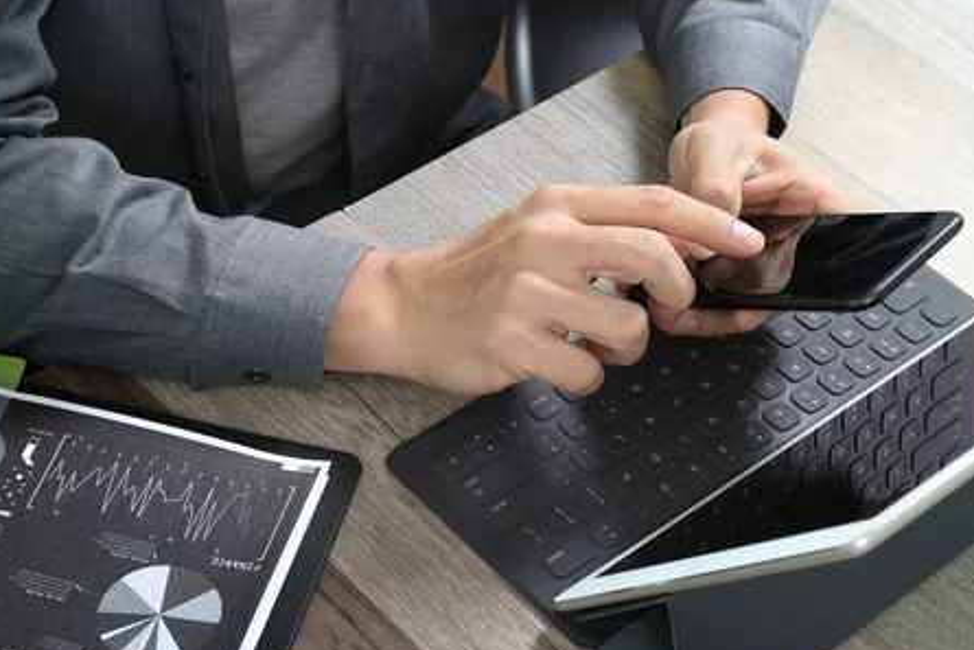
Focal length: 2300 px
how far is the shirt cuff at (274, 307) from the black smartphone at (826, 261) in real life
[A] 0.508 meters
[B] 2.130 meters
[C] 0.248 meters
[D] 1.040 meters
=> C
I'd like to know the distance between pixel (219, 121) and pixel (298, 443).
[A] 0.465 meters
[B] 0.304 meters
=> B
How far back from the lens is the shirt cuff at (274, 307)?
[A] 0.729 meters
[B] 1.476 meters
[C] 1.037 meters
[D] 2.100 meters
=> C
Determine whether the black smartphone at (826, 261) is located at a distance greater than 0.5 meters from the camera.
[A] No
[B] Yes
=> B
